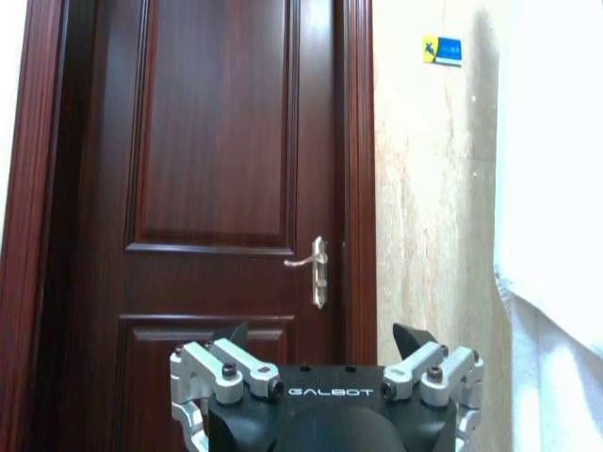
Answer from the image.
how much behind the spot at pixel 423,385 is the spot at pixel 340,231
Give it in cm.
roughly 67.8 cm
What's the depth to the spot at pixel 493,109? Give it in cm.
roughly 87.0 cm
What is the distance between the spot at pixel 240,166 and the spot at pixel 350,387, measured point to point? Give it in cm.
roughly 76.0 cm
What's the camera's distance to the spot at pixel 240,166? Give it in cm.
roughly 83.5 cm
How far from the camera would you say the spot at pixel 96,84 is? Give it in cm.
roughly 78.6 cm
The spot at pixel 285,380 — depth? Give it in cm.
roughly 13.0 cm
Say the depth of the spot at pixel 350,387. Give it in cm.
roughly 12.5 cm
